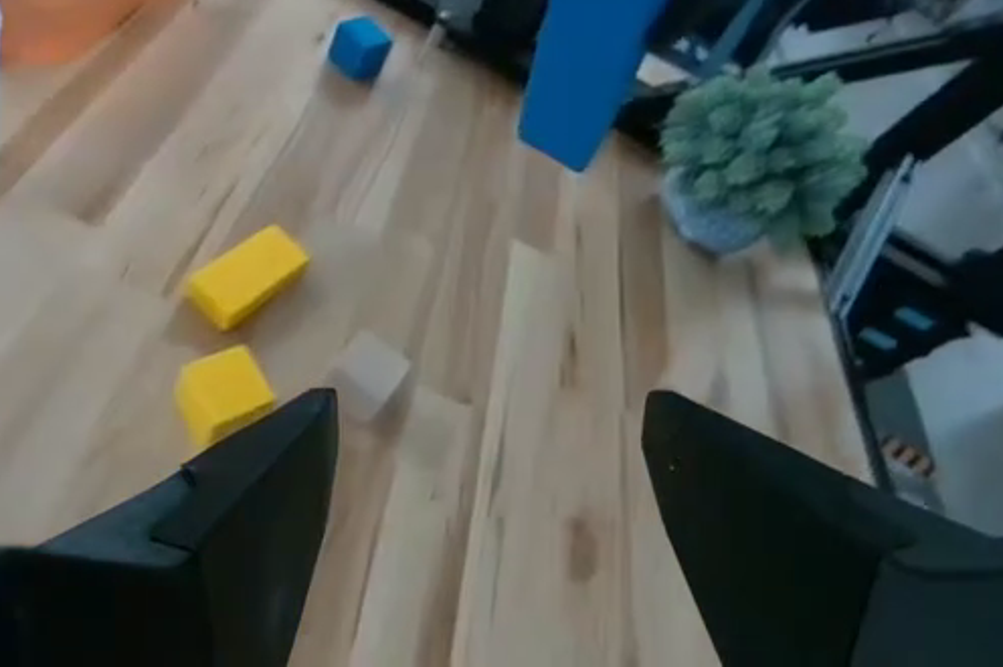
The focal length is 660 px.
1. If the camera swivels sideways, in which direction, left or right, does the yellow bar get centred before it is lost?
Left.
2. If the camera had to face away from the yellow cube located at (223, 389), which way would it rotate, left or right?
Right.
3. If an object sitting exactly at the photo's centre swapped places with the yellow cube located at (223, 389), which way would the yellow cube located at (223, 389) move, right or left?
Right.
